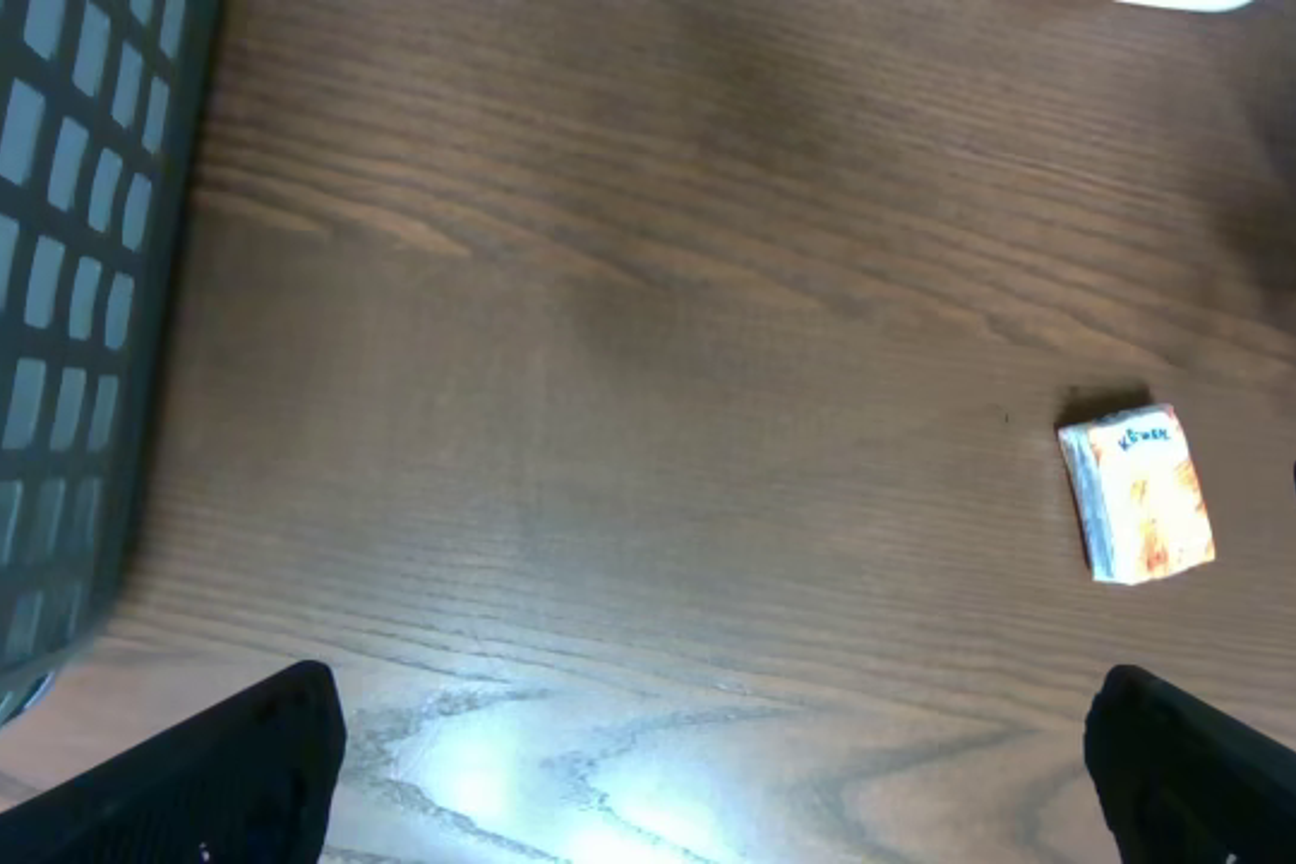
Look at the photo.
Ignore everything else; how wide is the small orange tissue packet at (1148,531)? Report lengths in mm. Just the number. 50
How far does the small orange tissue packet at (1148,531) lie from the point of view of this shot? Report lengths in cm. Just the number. 34.7
